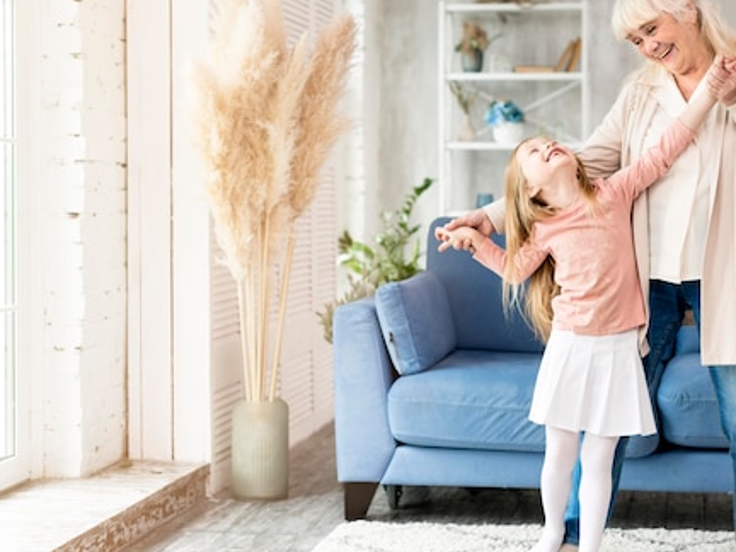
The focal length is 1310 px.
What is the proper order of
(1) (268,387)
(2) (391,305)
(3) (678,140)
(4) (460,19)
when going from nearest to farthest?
(3) (678,140) < (2) (391,305) < (1) (268,387) < (4) (460,19)

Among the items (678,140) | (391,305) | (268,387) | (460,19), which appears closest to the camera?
(678,140)

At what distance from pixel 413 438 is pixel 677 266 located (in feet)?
3.41

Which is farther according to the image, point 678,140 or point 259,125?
point 259,125

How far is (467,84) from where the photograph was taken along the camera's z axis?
668 centimetres

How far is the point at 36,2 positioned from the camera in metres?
3.77

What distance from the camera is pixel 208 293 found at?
13.4 feet

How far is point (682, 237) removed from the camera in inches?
115

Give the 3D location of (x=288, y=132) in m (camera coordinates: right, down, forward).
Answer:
(-0.23, -0.43, 3.89)

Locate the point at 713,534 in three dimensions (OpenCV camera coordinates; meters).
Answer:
(0.92, 0.69, 3.46)

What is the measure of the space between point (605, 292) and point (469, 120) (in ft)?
12.2

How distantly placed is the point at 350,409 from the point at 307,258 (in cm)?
153

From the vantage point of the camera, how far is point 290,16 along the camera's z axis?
4935 mm

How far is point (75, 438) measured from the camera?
150 inches

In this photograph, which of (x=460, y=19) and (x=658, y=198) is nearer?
(x=658, y=198)

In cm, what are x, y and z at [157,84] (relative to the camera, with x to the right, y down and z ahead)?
(-65, -60, 409)

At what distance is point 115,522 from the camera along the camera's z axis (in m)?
3.39

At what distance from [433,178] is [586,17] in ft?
3.79

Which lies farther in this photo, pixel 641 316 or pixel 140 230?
pixel 140 230

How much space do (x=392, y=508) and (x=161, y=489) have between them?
0.68 metres

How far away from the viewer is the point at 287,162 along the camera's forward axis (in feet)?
12.8

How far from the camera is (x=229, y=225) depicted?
3907 millimetres

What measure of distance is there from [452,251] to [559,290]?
117cm
